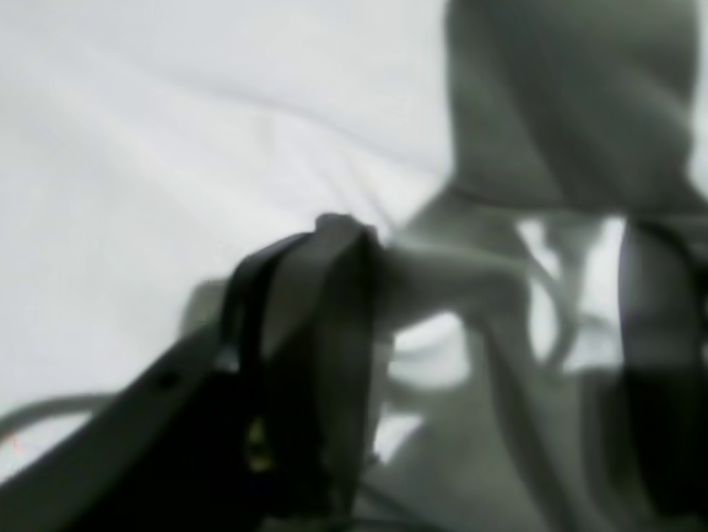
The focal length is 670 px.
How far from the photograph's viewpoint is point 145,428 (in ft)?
0.249

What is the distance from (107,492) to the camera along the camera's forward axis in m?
0.067

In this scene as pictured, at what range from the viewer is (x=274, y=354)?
85 mm

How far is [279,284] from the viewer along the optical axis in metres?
0.091

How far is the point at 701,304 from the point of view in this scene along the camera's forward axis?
0.080 metres

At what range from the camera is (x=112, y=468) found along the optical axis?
2.75 inches

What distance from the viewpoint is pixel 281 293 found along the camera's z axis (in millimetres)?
90
